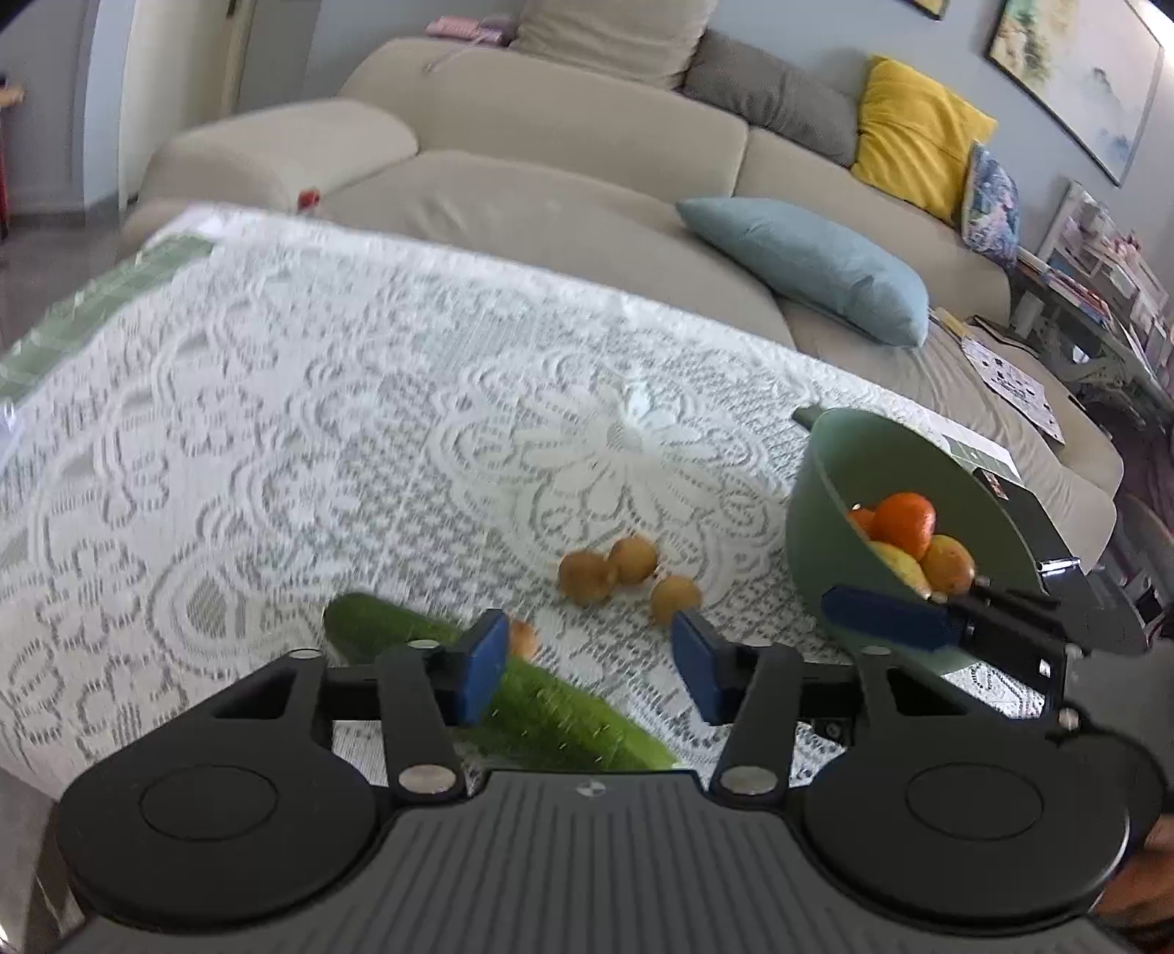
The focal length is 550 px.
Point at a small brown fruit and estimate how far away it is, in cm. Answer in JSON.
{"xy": [674, 594], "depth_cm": 26.3}
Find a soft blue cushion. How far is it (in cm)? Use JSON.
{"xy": [813, 260], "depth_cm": 74.5}
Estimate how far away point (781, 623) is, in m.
0.30
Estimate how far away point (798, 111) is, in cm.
105.8
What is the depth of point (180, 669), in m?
0.18
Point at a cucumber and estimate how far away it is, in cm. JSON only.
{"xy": [540, 723], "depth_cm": 18.2}
